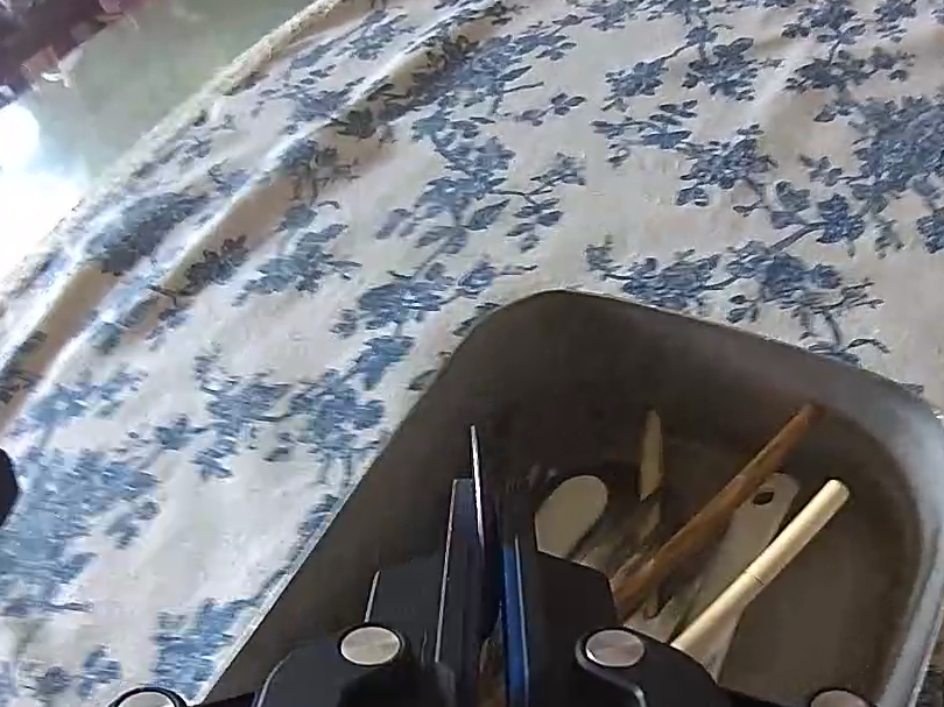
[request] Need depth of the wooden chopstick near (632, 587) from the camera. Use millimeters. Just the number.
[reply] 152
